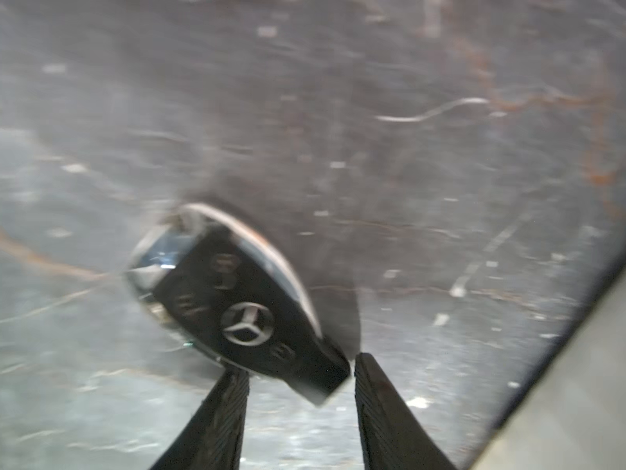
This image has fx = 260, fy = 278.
Let me know whether point (271,447) is farther from the camera than 200 millimeters. Answer: No.
Let me know whether point (75,424) is farther from the camera than 180 millimeters. Answer: No.
Let me know whether point (198,186) is farther from the camera than 50 millimeters. Answer: Yes.
